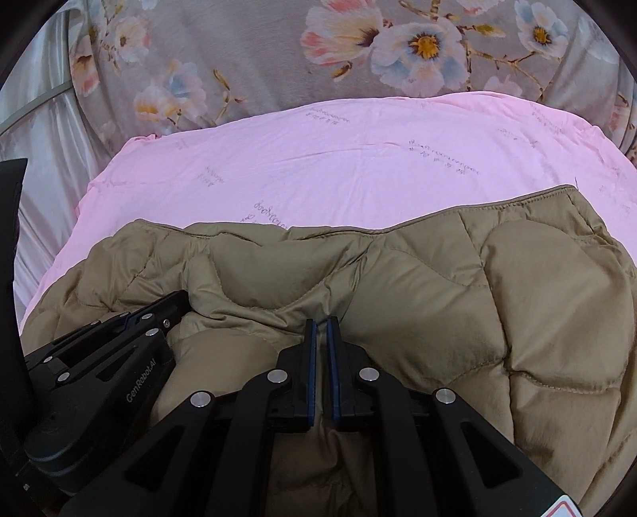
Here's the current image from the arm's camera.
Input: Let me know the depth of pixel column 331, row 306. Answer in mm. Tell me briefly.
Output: 135 mm or so.
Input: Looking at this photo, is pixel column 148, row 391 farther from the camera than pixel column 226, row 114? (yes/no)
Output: No
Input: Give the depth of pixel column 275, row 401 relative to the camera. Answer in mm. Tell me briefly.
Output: 68 mm or so.
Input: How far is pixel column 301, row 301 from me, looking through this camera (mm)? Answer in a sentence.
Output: Pixel column 301, row 301 sits about 138 mm away.
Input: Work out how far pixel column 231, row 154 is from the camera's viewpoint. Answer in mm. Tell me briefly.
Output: Close to 386 mm.
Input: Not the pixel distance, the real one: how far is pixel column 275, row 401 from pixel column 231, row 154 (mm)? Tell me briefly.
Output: Estimated: 424 mm.
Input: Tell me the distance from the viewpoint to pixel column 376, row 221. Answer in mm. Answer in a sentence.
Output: I'd estimate 211 mm.
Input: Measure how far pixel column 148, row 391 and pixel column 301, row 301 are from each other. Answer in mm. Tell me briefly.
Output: Straight line: 94 mm.
